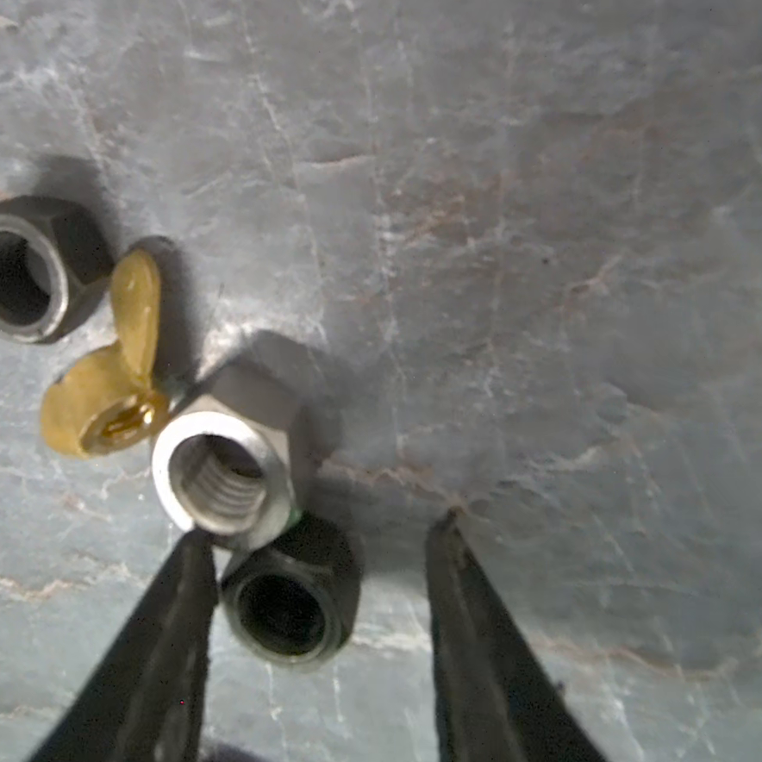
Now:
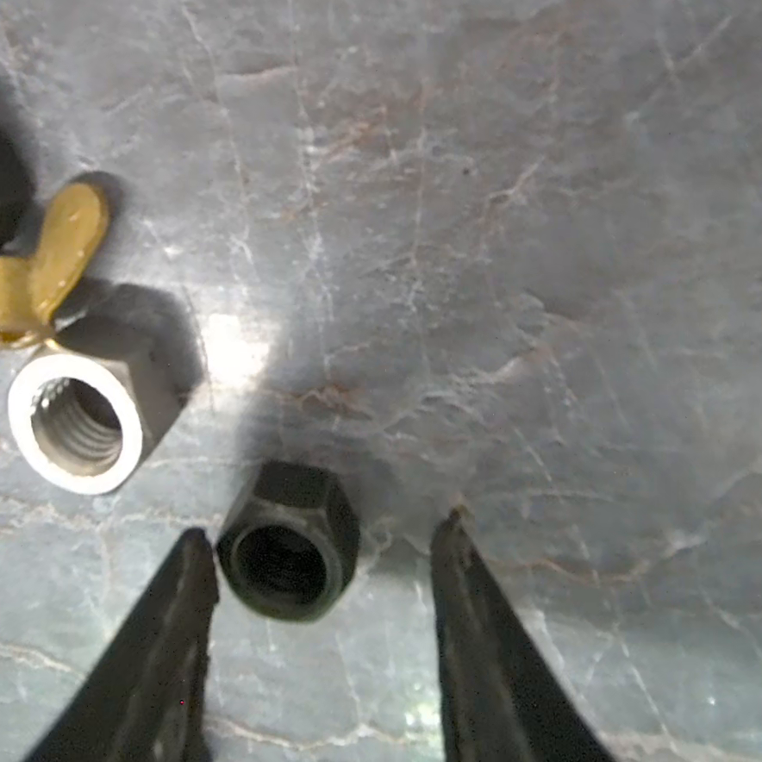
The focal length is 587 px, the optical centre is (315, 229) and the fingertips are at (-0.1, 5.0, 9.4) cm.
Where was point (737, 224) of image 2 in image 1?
out of view
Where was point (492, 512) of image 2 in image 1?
[569, 598]
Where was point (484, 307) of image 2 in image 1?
[563, 395]
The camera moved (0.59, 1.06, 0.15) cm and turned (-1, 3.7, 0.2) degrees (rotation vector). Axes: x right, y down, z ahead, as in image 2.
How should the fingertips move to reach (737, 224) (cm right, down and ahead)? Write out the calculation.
Match in image 1: out of view, so can't triangulate
Estimated depth ≈ 8.1 cm
Right of the camera = (x - centre x) · depth / focal length = (737 - 315) · 8.1 / 587 = 5.8 cm
Down from the camera = (y - centre y) · depth / focal length = (224 - 229) · 8.1 / 587 = -0.1 cm
From the fingertips = (right, down, depth) - fingertips = (5.8, -0.1, 8.1) - (-0.1, 5.0, 9.4) = (5.9, -5.1, -1.3) cm
Would the fingertips close on that exact spot? no
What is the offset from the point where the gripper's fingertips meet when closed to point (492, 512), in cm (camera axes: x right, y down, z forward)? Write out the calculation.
Match in image 1: (569, 598)
Lens distortion: small
With the camera's turn undone = (569, 598) rotated by (1, -3.7, -0.2) degrees = (524, 574)
Disparity in y = 574 - 512 = 62 px
Pixels from centre = 574 - 229 = 345 px
Depth = (focal length · move down - pixels from centre · move ahead) / disparity = (587 · 1.06 - 345 · 0.15) / 62 = (622.22 - 51.75) / 62 = 570.47 / 62 = 9.2 cm
Right of the camera ≈ 2.8 cm
Down from the camera ≈ 4.2 cm
From the fingertips = (right, down, depth) - fingertips = (2.8, 4.2, 9.2) - (-0.1, 5.0, 9.4) = (2.9, -0.8, -0.2) cm
Would the fingertips close on that exact spot? maybe
